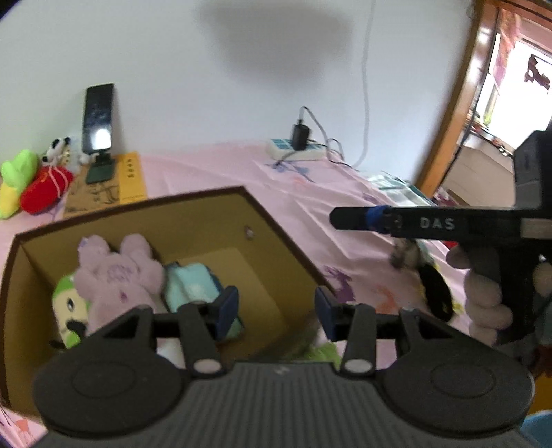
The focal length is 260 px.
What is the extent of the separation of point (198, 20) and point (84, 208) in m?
0.49

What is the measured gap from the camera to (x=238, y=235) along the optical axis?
37.8 centimetres

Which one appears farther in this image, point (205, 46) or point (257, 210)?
point (205, 46)

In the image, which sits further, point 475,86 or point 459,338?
point 475,86

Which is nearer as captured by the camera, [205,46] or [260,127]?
[205,46]

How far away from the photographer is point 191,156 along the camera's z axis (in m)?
0.61

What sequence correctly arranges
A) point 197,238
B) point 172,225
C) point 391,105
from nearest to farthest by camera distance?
point 172,225, point 197,238, point 391,105

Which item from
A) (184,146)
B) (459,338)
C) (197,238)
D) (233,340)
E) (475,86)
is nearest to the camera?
(459,338)

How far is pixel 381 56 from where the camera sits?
750 millimetres

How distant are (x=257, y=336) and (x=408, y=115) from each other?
3.934ft

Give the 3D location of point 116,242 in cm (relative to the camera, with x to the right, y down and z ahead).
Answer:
(-21.1, 1.6, 27.0)

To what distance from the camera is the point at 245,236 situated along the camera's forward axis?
36.1 cm

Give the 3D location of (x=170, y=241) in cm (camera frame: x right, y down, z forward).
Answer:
(-15.3, 1.5, 32.1)

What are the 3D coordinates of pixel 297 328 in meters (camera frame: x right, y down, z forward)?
(0.010, 0.077, 0.188)

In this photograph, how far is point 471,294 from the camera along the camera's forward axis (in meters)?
0.14

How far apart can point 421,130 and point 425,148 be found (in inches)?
6.98

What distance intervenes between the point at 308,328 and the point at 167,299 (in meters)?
0.16

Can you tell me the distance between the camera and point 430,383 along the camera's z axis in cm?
4.8

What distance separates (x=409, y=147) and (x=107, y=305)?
1.42m

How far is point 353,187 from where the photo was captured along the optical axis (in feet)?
2.12

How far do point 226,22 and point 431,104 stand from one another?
1123 mm

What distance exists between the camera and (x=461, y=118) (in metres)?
1.24

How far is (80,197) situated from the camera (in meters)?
0.39
